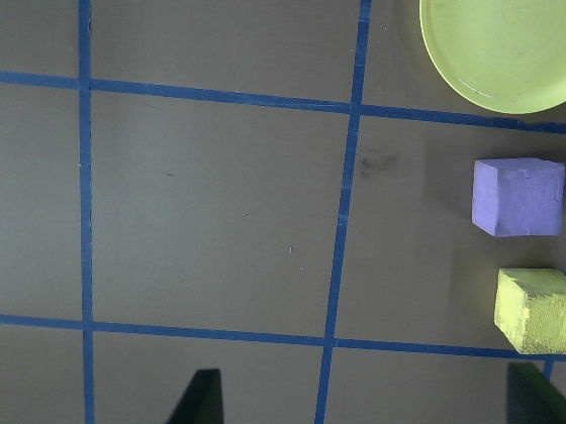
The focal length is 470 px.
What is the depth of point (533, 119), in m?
0.439
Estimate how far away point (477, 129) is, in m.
0.439
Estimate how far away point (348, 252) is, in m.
0.463
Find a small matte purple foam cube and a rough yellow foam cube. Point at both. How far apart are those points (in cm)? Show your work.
Small matte purple foam cube: pixel (517, 194), depth ~ 39.5 cm
Rough yellow foam cube: pixel (542, 307), depth ~ 41.7 cm
Offset in the image plane ~ 10.5 cm
Depth offset = 41.7 - 39.5 = 2.2 cm
Distance = sqrt(offset in the image plane**2 + depth offset**2) = sqrt(10.5**2 + 2.2**2) = 10.7 cm
